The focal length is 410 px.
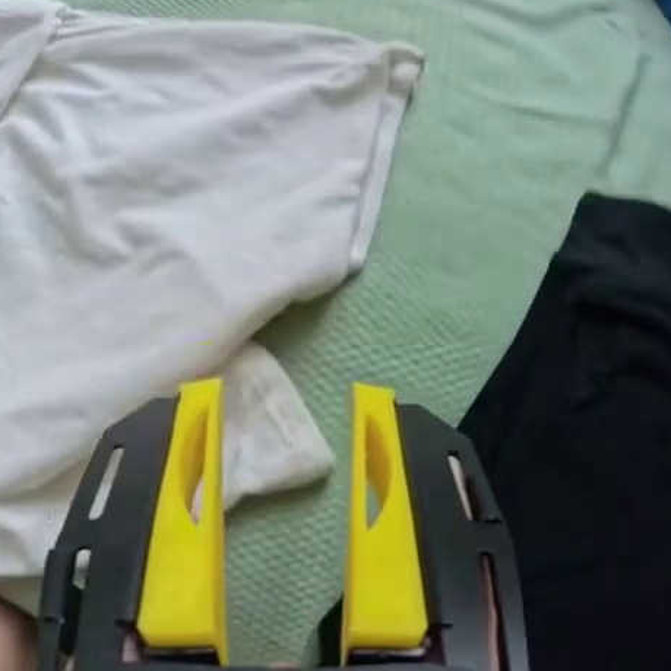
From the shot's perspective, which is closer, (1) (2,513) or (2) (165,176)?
(1) (2,513)

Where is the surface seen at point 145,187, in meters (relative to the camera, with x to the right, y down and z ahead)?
(-0.119, -0.099, 0.239)

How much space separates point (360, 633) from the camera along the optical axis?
0.054 m

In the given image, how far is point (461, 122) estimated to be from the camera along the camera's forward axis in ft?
1.001

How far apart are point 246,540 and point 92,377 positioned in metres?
0.130

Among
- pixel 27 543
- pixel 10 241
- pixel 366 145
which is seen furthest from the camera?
pixel 366 145

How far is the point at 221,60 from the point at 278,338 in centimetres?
22.8

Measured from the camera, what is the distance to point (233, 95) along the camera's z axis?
0.269 m

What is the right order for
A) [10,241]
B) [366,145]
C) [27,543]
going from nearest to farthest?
[27,543] < [10,241] < [366,145]

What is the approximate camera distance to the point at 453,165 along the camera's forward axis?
0.289 meters

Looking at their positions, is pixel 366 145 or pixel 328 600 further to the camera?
pixel 366 145

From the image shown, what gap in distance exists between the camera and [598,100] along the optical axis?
15.08 inches

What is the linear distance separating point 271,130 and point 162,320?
15.1 centimetres

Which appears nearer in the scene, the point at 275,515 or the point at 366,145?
the point at 275,515

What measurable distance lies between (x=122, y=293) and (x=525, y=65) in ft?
1.430

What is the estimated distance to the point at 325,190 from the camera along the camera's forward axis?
26.1cm

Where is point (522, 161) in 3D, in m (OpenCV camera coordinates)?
(0.154, -0.146, 0.309)

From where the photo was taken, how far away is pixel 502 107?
0.324m

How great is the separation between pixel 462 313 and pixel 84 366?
0.771 feet

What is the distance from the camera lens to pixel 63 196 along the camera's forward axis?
0.226m

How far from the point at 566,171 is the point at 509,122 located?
6.4 centimetres

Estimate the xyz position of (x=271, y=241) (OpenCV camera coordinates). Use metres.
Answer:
(-0.038, -0.057, 0.245)

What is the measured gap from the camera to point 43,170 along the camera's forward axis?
8.94 inches
